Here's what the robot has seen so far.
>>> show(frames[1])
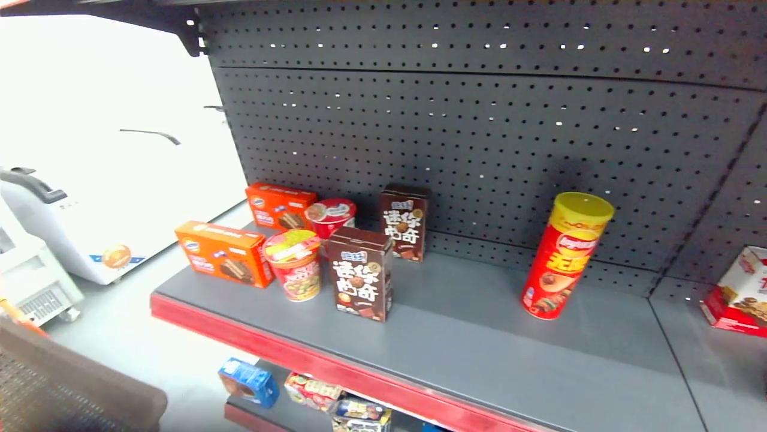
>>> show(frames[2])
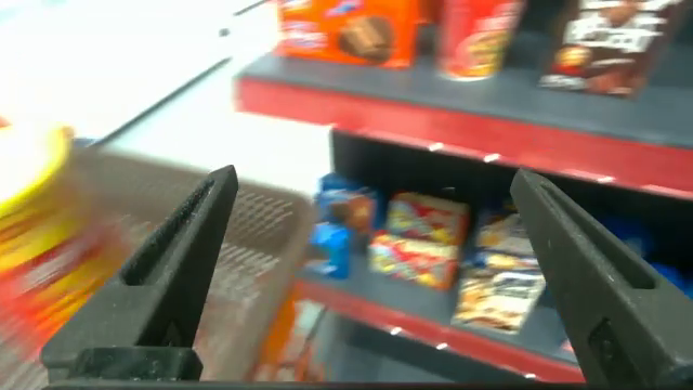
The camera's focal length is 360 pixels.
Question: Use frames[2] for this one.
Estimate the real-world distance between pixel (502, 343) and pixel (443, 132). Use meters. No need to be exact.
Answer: The distance is about 0.40 meters.

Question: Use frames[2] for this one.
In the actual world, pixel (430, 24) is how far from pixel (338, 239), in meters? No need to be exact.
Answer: My estimate is 0.38 meters.

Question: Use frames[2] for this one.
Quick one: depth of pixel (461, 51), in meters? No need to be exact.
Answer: About 0.39 meters from the camera.

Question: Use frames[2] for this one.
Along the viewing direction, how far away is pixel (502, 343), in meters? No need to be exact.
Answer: It's roughly 0.58 meters from the lens.

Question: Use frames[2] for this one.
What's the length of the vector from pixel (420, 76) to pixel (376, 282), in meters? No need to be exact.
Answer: About 0.39 meters, straight-line.

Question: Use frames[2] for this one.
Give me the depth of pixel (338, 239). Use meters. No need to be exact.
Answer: Its depth is about 0.62 meters.

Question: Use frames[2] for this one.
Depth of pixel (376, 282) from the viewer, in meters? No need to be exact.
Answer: It's roughly 0.66 meters from the lens.

